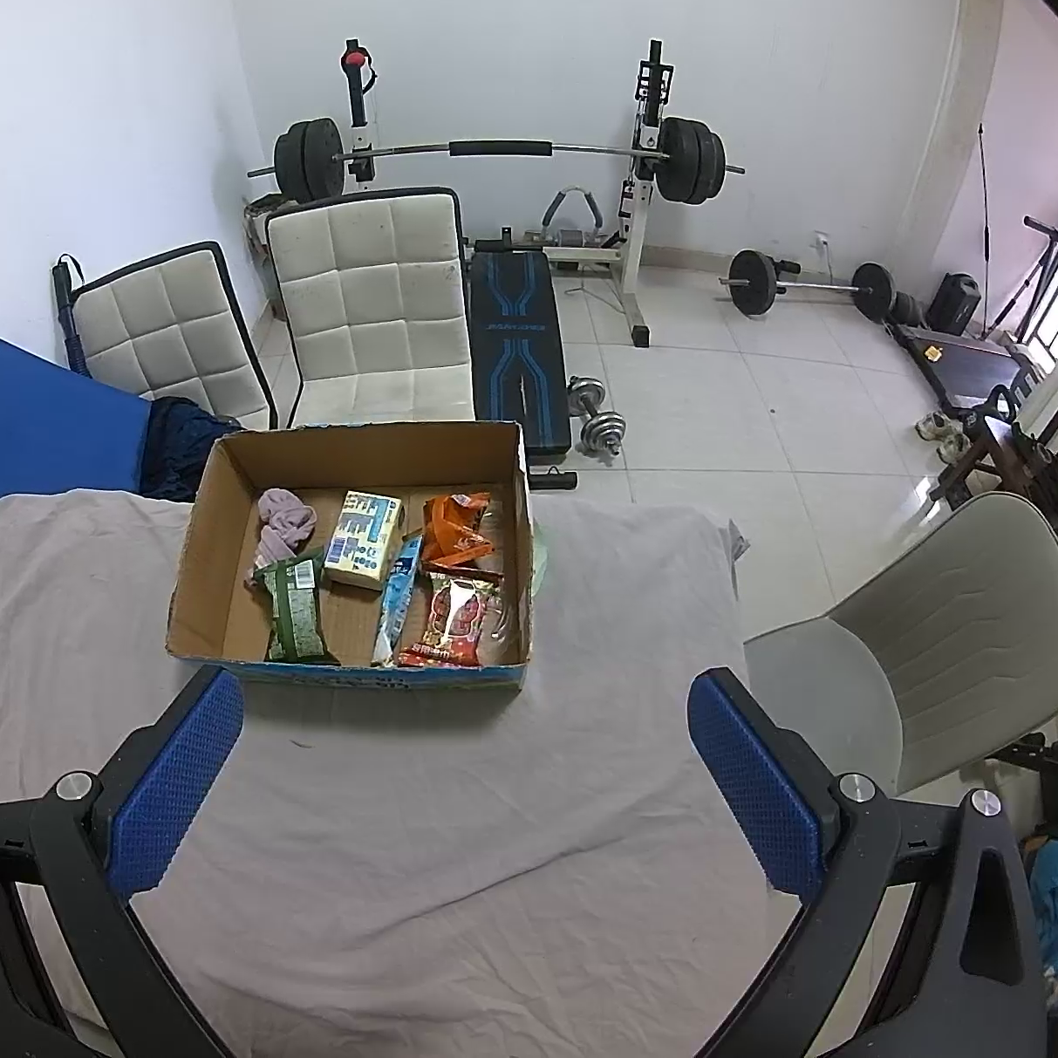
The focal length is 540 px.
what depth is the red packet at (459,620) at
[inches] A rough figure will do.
approximately 20 in

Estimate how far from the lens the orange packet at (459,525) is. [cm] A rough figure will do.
approximately 54 cm

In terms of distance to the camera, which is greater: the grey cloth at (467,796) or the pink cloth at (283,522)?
the pink cloth

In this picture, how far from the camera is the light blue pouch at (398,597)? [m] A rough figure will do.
approximately 0.52 m

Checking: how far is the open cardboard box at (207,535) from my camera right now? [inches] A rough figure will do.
approximately 20 in

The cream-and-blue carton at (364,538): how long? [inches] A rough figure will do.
approximately 4 in

